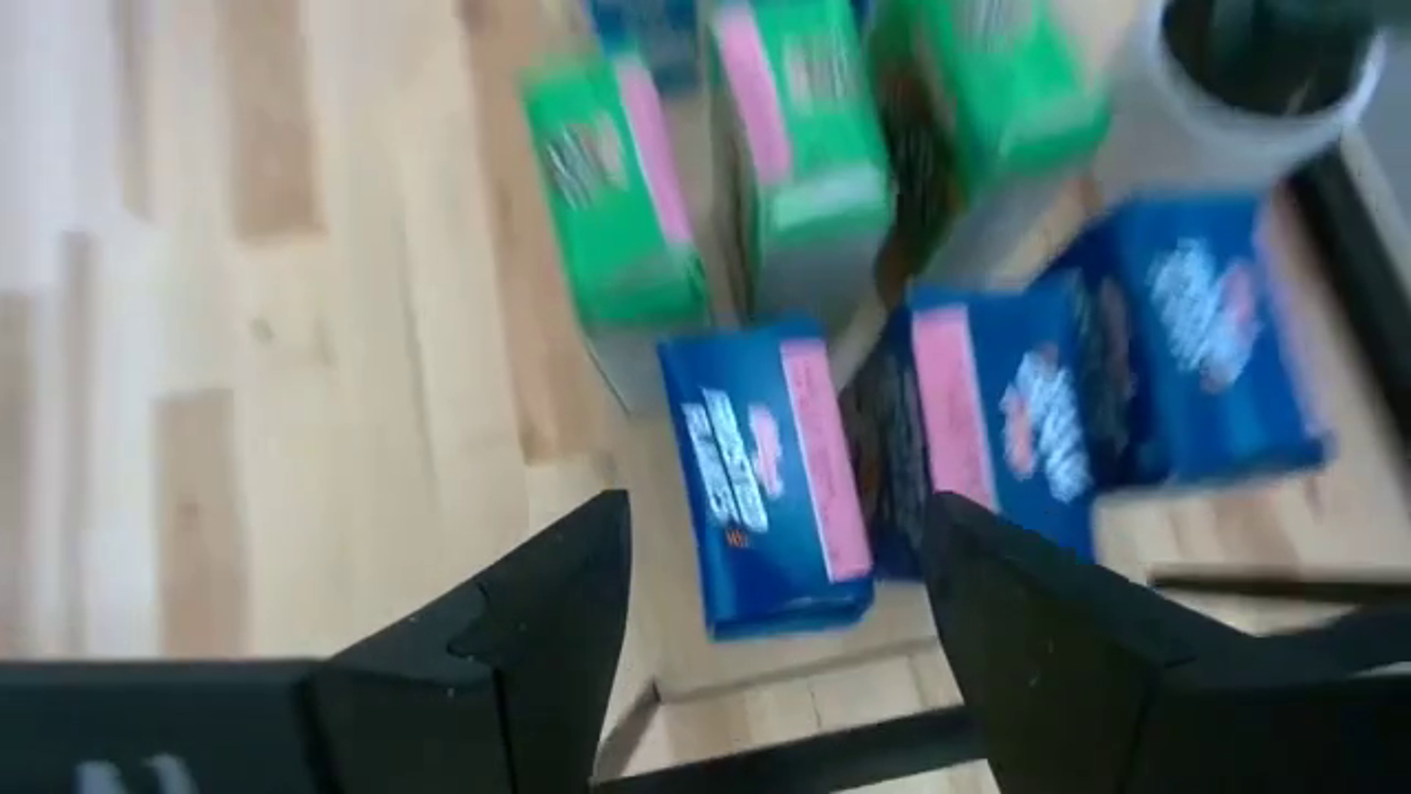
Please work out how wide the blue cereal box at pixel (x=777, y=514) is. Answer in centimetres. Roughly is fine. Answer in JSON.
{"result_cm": 4}
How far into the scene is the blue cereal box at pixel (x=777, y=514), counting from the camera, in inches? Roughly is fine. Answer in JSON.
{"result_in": 7}
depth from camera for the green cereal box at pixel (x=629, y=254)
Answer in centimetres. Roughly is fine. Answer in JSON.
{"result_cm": 18}
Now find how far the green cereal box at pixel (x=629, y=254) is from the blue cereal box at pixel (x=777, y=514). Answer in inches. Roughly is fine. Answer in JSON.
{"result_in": 3}
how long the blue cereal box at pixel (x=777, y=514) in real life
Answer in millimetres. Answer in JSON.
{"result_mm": 74}
